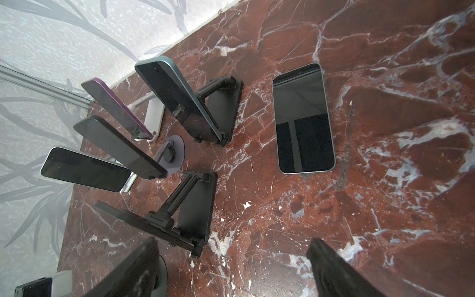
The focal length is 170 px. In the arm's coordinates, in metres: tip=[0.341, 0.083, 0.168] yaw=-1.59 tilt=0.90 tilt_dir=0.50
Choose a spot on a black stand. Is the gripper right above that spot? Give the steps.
Black stand: pixel (198, 203)
Spot straight below the gripper: (292, 219)
Gap right in the image: about -0.160 m
Gap up in the image: about 0.021 m
Image right, in the arm's axes = (cos(yaw), sin(yaw)) = (cos(-1.59), sin(-1.59)) = (-0.019, -1.000)
Image up, in the arm's axes = (-sin(yaw), cos(yaw)) = (1.000, -0.019)
Move = gap right * image right + gap up * image up = -0.160 * (-0.019, -1.000) + 0.021 * (1.000, -0.019) = (0.024, 0.160) m
Target = tip + move = (0.341, 0.083) + (0.024, 0.160) = (0.365, 0.243) m
Length of the move = sqrt(0.024^2 + 0.160^2) = 0.162 m
Lined up (within 0.02 m)? 0.162 >= 0.02, so no
